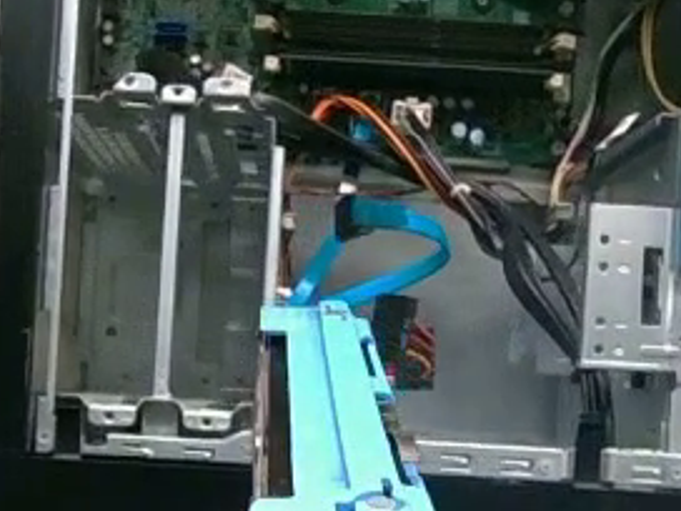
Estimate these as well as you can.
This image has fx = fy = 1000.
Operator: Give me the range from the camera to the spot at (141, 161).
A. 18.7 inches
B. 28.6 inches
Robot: A. 18.7 inches
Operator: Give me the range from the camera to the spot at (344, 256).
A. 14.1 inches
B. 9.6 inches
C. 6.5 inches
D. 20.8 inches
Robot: D. 20.8 inches
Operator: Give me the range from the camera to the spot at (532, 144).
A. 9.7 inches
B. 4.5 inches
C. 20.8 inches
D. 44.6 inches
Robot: C. 20.8 inches
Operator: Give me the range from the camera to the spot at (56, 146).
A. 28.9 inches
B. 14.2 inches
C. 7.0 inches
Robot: B. 14.2 inches
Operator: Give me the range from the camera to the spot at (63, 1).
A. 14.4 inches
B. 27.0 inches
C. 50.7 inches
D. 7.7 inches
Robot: A. 14.4 inches
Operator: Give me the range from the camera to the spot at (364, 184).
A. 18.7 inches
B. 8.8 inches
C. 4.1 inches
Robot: A. 18.7 inches
